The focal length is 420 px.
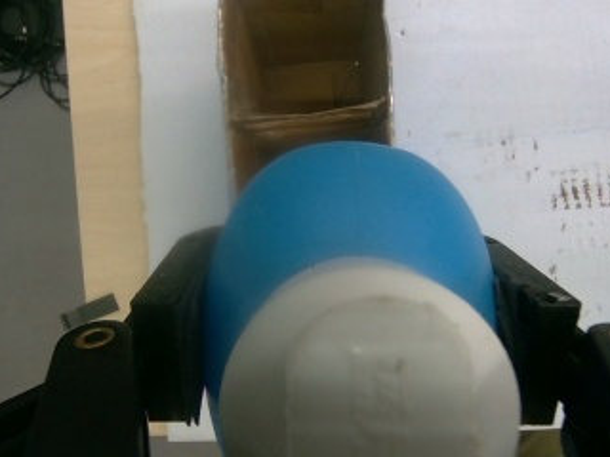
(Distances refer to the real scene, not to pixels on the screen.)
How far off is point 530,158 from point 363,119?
0.23 metres

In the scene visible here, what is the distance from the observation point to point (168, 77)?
0.43 meters

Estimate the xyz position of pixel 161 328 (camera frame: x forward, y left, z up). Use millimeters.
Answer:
(73, 26, -18)

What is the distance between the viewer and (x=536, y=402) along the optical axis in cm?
7.9

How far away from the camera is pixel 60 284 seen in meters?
1.12

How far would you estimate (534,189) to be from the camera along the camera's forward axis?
1.375 feet

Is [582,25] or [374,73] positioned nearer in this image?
[374,73]

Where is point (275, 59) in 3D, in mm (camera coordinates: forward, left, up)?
(401, 29, 164)

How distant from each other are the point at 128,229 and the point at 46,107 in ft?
2.95

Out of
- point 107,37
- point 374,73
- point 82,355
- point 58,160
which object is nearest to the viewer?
point 82,355

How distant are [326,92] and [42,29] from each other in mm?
1074

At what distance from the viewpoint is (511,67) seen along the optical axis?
0.42 m

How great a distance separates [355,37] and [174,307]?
358 millimetres

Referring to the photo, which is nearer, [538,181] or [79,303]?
[538,181]

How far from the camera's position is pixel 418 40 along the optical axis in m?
0.42

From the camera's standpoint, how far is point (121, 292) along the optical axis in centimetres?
45.5

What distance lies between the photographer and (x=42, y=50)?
43.10 inches
